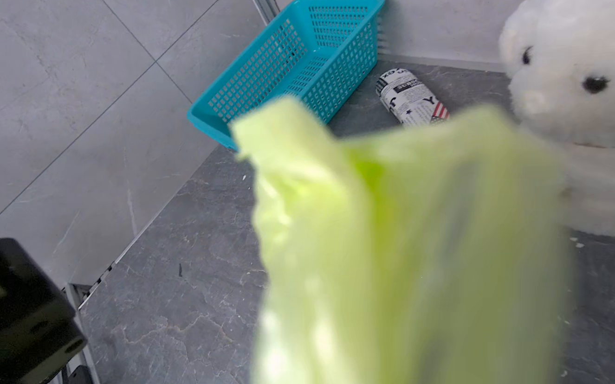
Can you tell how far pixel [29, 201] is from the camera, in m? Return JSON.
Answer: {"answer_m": 0.583}
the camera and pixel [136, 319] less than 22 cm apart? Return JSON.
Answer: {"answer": false}
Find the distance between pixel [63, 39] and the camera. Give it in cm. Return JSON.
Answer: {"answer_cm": 54.5}
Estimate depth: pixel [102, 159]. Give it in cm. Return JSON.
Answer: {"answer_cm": 64.1}
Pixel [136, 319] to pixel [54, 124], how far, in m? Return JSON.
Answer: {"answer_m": 0.356}
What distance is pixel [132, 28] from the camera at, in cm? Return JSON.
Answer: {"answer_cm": 60.5}
